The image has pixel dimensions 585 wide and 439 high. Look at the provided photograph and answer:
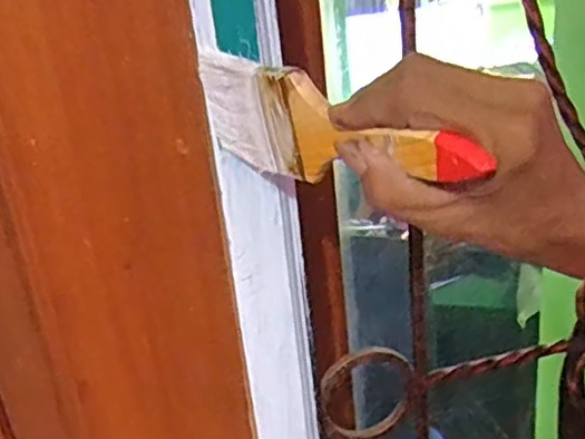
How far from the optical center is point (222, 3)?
14.89 inches

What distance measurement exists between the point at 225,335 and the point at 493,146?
0.775 feet

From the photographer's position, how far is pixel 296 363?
1.551 ft

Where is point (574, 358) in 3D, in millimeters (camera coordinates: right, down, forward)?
(230, 113, 558)

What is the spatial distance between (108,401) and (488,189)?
27.7 cm

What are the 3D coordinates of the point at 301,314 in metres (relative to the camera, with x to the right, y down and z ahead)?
(0.006, 0.063, 0.464)

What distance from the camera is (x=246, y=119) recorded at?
14.80 inches

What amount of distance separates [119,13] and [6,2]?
0.053 m

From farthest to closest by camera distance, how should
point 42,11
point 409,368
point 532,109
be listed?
point 409,368 → point 42,11 → point 532,109

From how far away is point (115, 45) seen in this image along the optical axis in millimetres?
368

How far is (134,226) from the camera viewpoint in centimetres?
40.3

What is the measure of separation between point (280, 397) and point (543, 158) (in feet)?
0.876

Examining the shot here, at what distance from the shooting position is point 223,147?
40.6cm

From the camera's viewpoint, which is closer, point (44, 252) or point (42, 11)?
point (42, 11)

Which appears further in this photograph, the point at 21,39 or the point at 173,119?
the point at 173,119

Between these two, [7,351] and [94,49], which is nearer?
[94,49]

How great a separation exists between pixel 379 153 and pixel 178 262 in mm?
167

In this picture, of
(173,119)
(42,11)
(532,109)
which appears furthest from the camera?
(173,119)

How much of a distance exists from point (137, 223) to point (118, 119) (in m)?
0.060

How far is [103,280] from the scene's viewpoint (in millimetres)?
409

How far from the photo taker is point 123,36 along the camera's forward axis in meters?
0.368

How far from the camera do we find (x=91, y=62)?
1.201ft

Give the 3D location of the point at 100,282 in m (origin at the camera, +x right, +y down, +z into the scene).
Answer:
(-0.110, 0.036, 0.410)
